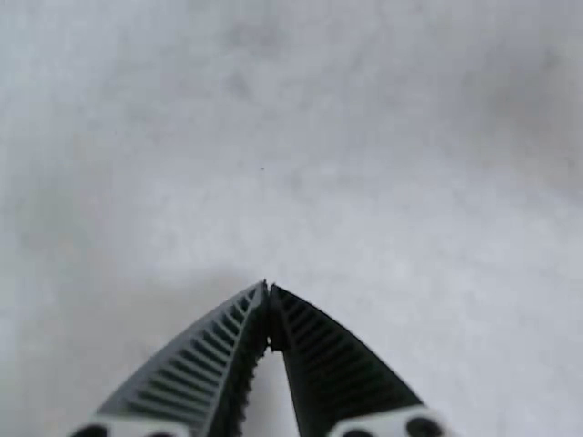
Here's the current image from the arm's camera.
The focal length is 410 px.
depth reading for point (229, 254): 13.9 centimeters
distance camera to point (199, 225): 14.2 centimeters
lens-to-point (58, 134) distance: 15.0 centimeters
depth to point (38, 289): 14.5 centimeters
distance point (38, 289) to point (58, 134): 5.6 centimeters
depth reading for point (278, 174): 14.0 centimeters
